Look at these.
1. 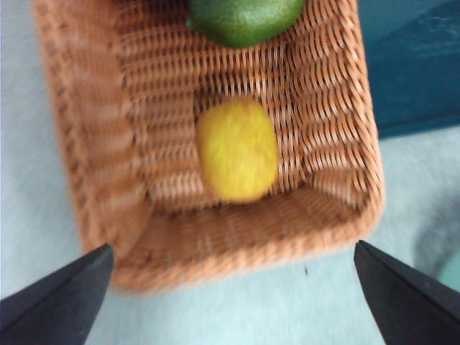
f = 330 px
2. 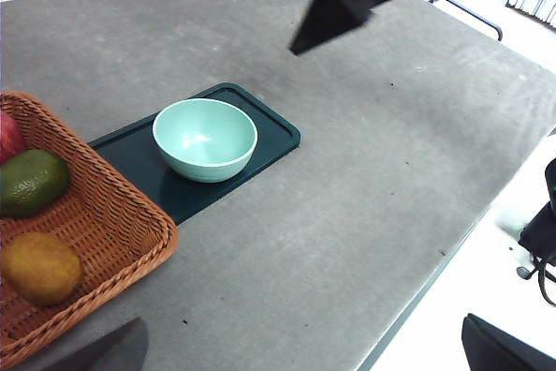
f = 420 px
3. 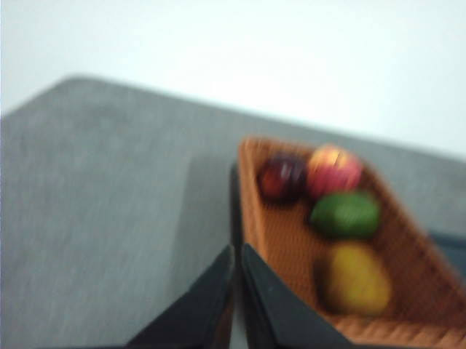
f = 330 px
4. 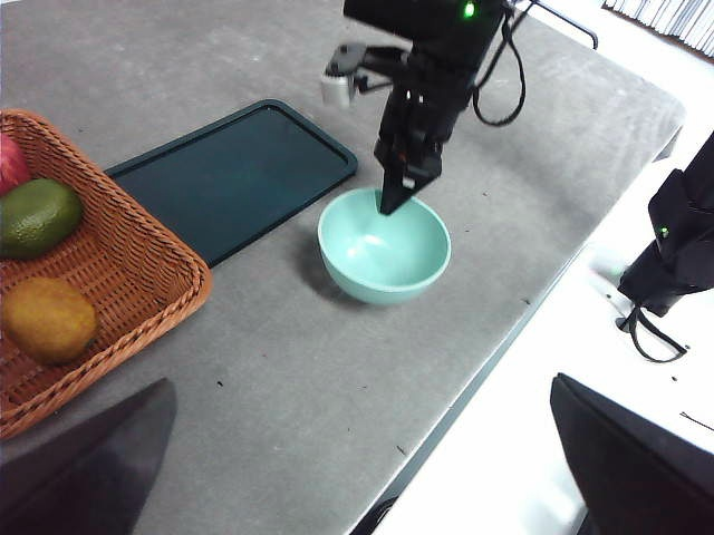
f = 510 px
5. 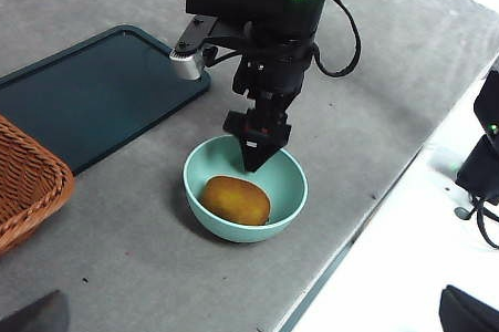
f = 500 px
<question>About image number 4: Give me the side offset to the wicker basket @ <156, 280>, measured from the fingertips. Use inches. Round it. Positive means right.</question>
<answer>-7</answer>
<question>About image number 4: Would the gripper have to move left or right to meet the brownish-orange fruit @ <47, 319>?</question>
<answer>left</answer>
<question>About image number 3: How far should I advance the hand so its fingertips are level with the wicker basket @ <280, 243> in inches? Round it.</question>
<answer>8</answer>
